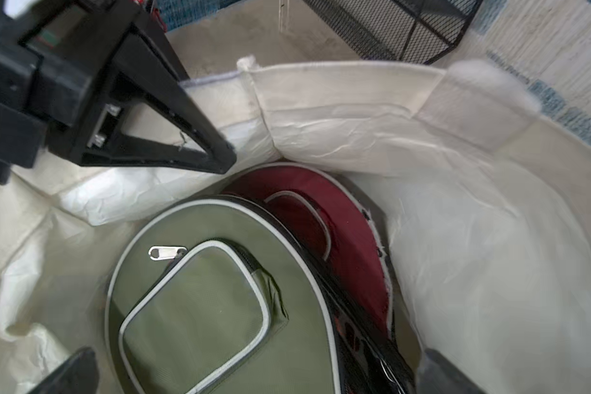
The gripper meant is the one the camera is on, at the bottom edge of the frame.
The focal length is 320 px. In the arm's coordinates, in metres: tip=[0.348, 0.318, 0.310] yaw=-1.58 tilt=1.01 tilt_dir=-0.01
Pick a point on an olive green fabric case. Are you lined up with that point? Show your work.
Olive green fabric case: pixel (201, 331)
Where the gripper would land if it went straight down: (260, 393)
Gap right in the image ≈ -0.049 m
Gap up in the image ≈ 0.041 m
Image right, in the arm's axes = (cos(yaw), sin(yaw)) = (cos(-1.58), sin(-1.58)) = (-0.009, -1.000)
Image up, in the arm's axes = (-sin(yaw), cos(yaw)) = (1.000, -0.009)
Move = gap right * image right + gap up * image up = -0.049 * (-0.009, -1.000) + 0.041 * (1.000, -0.009) = (0.041, 0.049) m
Goal = tip + move = (0.348, 0.318) + (0.041, 0.049) = (0.389, 0.367) m
Length of the move = sqrt(0.041^2 + 0.049^2) = 0.064 m
Lined up (within 0.02 m)? 0.064 >= 0.02, so no
